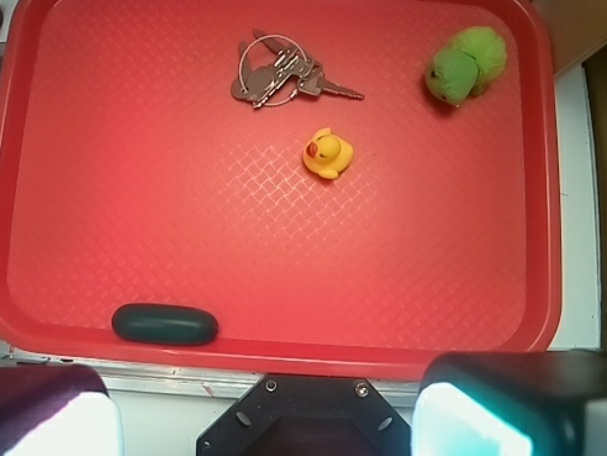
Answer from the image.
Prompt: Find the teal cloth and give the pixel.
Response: Teal cloth not visible.

Prompt: camera to point column 422, row 174 distance pls
No need to be exact. Don't use digits.
Response: Thirty-two centimetres.

Prompt: Estimate the distance from the camera to point column 528, row 340. No need to be exact. Don't use digits.
Response: Thirty centimetres.

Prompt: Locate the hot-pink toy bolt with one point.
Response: Not in frame.

Prompt: How far does the camera sit from the green animal? No need to be exact. Don't use digits.
Response: Thirty-one centimetres.

Prompt: Find the yellow duck and give the pixel.
Response: column 328, row 155

